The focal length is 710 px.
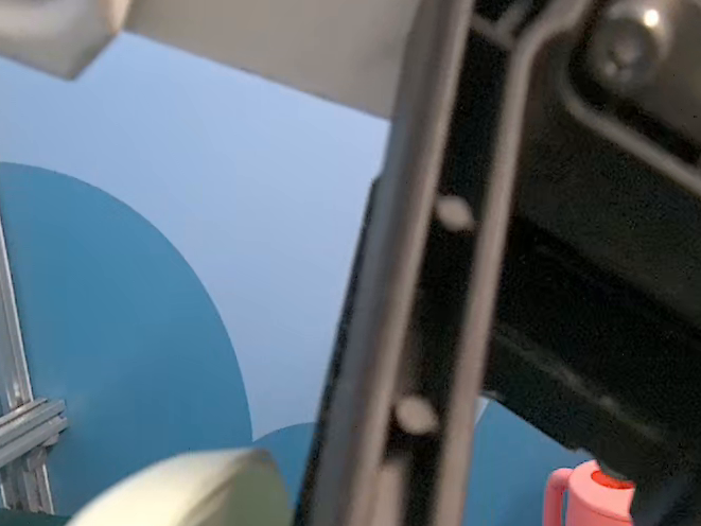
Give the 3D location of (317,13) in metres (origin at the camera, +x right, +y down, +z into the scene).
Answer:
(-0.003, -0.029, 0.099)

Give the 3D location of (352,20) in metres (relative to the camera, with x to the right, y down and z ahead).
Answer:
(0.001, -0.028, 0.098)

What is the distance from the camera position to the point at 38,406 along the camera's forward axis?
70.4 centimetres

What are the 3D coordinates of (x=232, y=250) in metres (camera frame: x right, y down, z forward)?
(-0.098, -0.004, 0.640)

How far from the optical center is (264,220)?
2.060 feet

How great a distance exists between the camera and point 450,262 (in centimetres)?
6.1

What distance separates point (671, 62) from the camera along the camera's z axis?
65mm

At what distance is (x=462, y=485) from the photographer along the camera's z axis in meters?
0.055

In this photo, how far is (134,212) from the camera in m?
0.657

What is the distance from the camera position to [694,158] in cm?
6.8

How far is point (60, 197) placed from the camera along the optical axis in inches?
26.48

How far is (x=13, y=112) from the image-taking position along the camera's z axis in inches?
26.27
